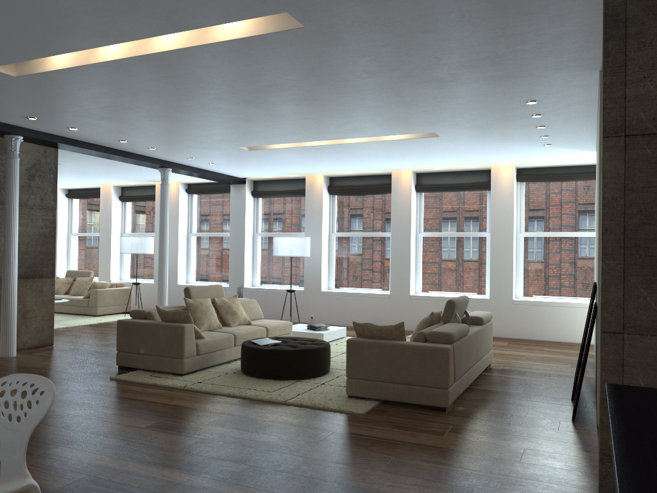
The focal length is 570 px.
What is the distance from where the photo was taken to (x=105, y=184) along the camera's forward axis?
44.7 ft

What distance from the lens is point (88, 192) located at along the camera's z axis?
14.5 meters

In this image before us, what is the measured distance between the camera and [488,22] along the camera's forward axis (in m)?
3.87

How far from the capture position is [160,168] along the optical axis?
1011cm

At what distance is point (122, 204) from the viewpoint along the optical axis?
1411 cm

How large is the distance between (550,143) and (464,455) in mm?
5295

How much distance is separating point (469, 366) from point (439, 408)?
100 centimetres

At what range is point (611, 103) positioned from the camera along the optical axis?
9.64ft

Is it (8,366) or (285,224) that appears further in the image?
(285,224)

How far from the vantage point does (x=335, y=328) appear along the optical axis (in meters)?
9.35

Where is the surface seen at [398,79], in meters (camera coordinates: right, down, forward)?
(0.63, -1.51, 5.16)

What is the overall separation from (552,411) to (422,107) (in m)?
3.30

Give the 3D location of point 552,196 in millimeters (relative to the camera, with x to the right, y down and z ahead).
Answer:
(3931, -883, 9975)

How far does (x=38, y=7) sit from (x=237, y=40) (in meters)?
1.33

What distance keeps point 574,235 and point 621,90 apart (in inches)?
292

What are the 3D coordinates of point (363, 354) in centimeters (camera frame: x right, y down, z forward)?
(33, 102, 543)

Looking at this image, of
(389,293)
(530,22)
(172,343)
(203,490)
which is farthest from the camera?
(389,293)

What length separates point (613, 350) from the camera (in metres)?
2.91

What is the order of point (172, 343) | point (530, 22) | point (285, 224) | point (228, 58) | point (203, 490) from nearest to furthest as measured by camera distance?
point (203, 490), point (530, 22), point (228, 58), point (172, 343), point (285, 224)

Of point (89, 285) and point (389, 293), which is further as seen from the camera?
point (89, 285)

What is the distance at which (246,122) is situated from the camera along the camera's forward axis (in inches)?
273

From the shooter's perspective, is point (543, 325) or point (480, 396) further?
point (543, 325)

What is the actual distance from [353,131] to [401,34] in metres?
3.26
